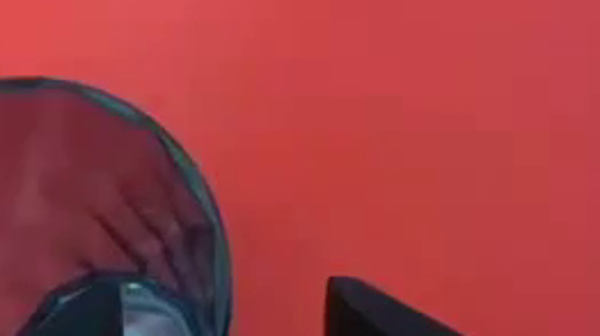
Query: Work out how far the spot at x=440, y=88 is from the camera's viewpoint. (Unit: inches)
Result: 11.1 inches
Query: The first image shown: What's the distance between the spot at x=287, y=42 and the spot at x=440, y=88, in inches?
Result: 2.3 inches
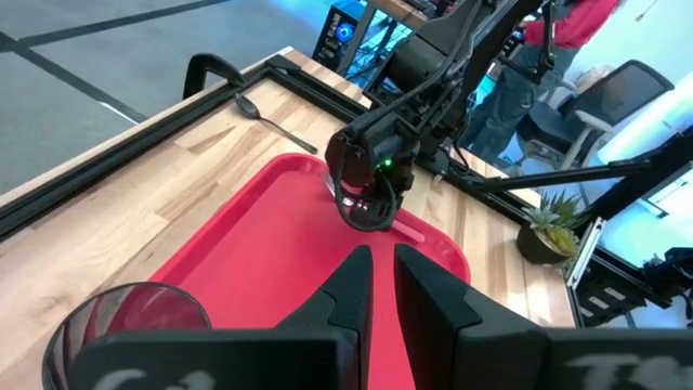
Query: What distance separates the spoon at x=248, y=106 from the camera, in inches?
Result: 24.6 inches
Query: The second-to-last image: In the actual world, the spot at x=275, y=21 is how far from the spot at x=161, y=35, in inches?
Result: 1.7 inches
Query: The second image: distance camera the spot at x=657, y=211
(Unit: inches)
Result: 144.7 inches
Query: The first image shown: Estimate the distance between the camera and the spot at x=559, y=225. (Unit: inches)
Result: 10.4 inches
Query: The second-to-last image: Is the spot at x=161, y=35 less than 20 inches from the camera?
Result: Yes
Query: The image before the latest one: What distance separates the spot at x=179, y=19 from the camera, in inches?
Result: 11.4 inches
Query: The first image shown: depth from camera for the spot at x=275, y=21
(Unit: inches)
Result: 11.4 inches
